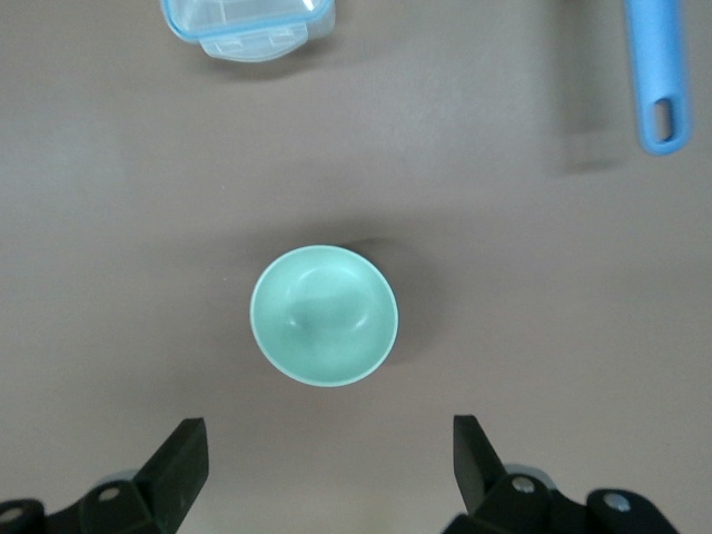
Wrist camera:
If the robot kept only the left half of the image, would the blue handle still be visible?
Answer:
No.
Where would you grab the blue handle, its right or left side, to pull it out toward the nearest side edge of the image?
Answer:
Right.
